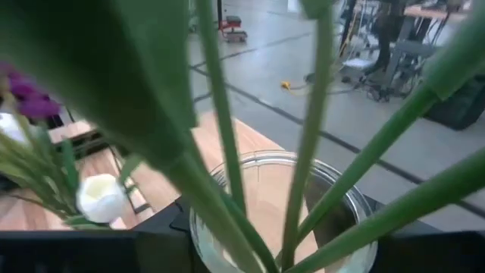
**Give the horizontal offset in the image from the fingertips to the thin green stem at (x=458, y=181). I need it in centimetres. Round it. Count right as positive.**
4

